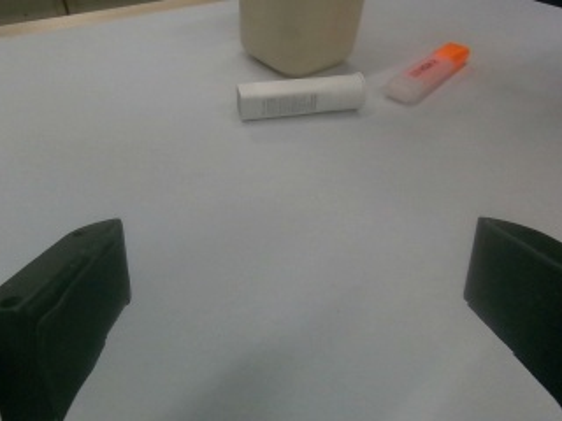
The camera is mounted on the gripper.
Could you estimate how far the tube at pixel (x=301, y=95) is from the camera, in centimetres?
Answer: That's 25.7 centimetres.
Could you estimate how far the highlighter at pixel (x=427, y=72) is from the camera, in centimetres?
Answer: That's 30.1 centimetres.
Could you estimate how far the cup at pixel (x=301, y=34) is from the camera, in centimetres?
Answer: That's 28.0 centimetres.
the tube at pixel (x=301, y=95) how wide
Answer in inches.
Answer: Something like 0.9 inches.
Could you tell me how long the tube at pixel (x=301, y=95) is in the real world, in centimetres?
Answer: I make the tube at pixel (x=301, y=95) about 8.9 centimetres.
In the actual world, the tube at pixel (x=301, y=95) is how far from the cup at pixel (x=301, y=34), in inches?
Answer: approx 2.3 inches
